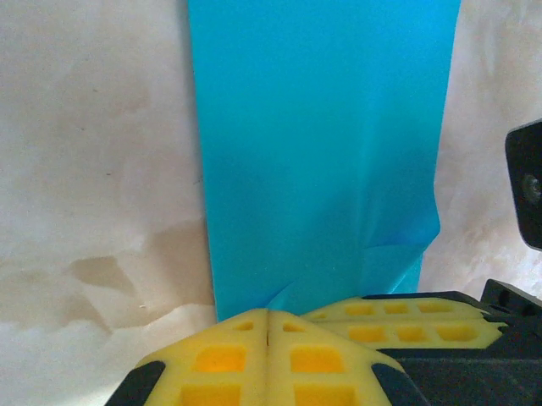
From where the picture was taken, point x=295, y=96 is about 3 inches away.
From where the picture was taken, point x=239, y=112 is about 3 inches away.
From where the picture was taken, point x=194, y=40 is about 3 inches away.
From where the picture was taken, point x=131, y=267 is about 3 inches away.
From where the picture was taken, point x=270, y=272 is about 4 inches away.
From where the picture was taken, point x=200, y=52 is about 3 inches away.
